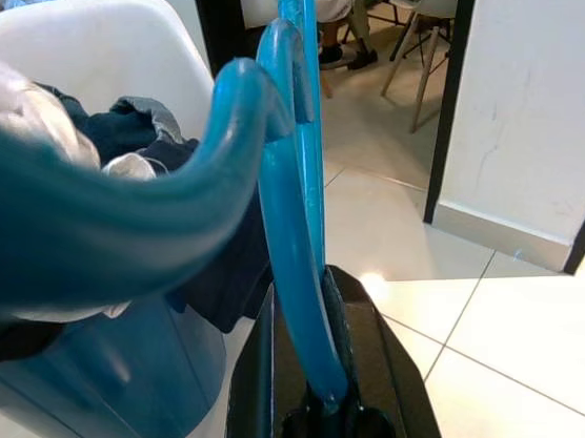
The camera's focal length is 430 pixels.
Query: what depth is the spot at pixel column 390, row 396 at
Report lengths in mm. Answer in a sentence.
Result: It's roughly 67 mm from the lens.
Query: How far does the camera sit from the spot at pixel column 491, row 251 in mm? Tell me briefly.
Result: 1090 mm or so.
Query: For the spot at pixel column 104, row 136 and the spot at pixel column 359, row 390, whose distance to the camera is larger? Answer in a sentence.
Result: The spot at pixel column 104, row 136 is deeper.
Query: Between the spot at pixel column 104, row 136 and the spot at pixel column 452, row 153, how far is it in mm? Answer in a sentence.
Result: The distance is about 838 mm.
Query: Range to the spot at pixel column 543, row 82 in mm? Tell me briefly.
Result: 860 mm or so.
Query: Distance from the spot at pixel column 491, row 251 to the spot at pixel column 359, row 390 in mm? Tell me briefly.
Result: Looks like 1137 mm.
Query: I'd like to know the distance between the spot at pixel column 66, row 76 and the spot at pixel column 390, row 396. Report lengths in mm. Answer in a sentence.
Result: The distance is about 583 mm.
Query: How far from the camera would you say the spot at pixel column 66, row 76 is in mm? Tell me briefly.
Result: Roughly 523 mm from the viewpoint.
